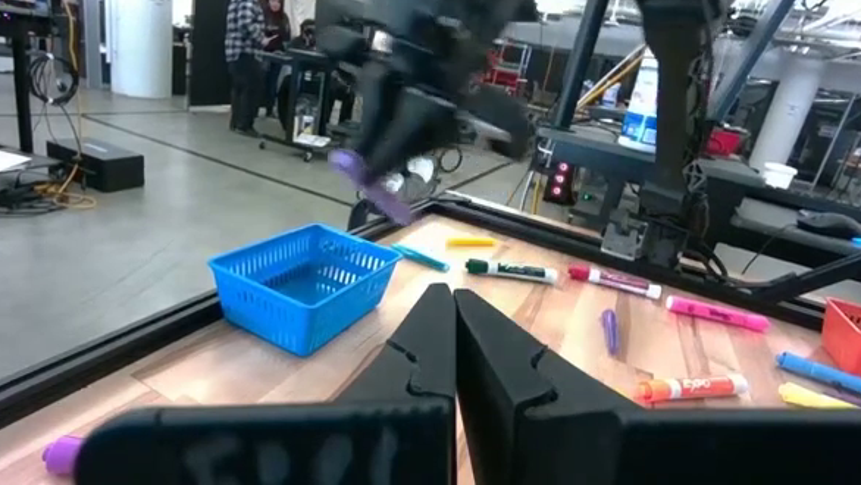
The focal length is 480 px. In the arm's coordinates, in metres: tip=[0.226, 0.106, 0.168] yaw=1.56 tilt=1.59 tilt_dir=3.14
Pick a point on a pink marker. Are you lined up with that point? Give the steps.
Pink marker: pixel (682, 306)
Where the gripper would land if lowered straight down: below the picture
Error right in the picture ≈ 0.280 m
Error up in the picture ≈ 0.323 m
Picture right, in the arm's axes = (cos(yaw), sin(yaw)) = (cos(1.56), sin(1.56)) = (0.011, 1.000)
Picture up, in the arm's axes = (-sin(yaw), cos(yaw)) = (-1.000, 0.011)
Move = error right · picture right + error up · picture up = 0.280 · (0.011, 1.000) + 0.323 · (-1.000, 0.011) = (-0.320, 0.284) m
New position = tip + move = (0.226, 0.106) + (-0.320, 0.284) = (-0.094, 0.390) m
Distance to move = √((-0.320)² + 0.284²) = 0.428 m
Lined up (within 0.02 m)? 0.428 ≥ 0.02, so no
